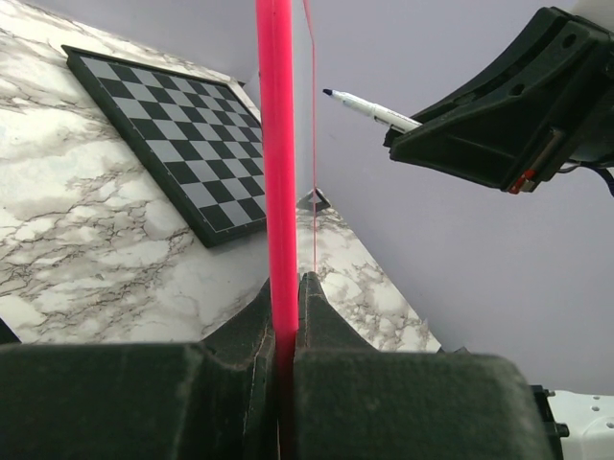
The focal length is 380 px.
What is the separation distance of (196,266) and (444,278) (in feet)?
1.585

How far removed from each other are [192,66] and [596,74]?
2.272 ft

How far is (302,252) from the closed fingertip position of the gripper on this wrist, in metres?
0.392

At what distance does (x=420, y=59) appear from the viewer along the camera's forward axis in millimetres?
678

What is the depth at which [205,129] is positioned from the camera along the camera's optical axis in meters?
0.549

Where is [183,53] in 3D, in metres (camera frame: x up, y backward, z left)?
(0.347, -0.712, 0.241)

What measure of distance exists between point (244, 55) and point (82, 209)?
59.5 centimetres

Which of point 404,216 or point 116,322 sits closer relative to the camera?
point 116,322

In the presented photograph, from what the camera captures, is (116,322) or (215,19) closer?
(116,322)

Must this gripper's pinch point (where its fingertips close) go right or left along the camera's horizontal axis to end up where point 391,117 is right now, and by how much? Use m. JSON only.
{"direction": "right", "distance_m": 0.058}

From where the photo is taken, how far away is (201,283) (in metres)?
0.383

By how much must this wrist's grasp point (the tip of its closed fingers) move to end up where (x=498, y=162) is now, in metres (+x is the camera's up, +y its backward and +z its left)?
(0.066, -0.096, -0.130)

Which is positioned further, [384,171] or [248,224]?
[384,171]

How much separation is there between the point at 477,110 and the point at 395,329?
0.434 metres

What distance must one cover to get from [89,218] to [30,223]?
0.049 metres

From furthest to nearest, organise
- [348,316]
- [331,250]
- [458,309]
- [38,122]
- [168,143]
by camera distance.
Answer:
[458,309]
[331,250]
[348,316]
[168,143]
[38,122]

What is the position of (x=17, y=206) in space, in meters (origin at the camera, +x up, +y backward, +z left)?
(0.023, -0.302, 0.238)

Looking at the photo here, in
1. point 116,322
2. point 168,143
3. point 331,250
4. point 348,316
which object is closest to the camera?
point 116,322

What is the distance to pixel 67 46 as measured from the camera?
45.3 cm

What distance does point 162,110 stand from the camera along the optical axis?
0.504 m

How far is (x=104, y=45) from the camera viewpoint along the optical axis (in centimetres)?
55.4

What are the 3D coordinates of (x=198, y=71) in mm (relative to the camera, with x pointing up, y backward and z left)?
(319, -730, 218)

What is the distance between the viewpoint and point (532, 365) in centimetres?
64.0

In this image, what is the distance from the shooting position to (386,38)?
70.5cm

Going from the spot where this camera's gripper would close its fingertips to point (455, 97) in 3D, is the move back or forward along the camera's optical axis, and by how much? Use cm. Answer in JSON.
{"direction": "forward", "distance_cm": 9.2}

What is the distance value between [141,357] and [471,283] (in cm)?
71.7

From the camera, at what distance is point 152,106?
492mm
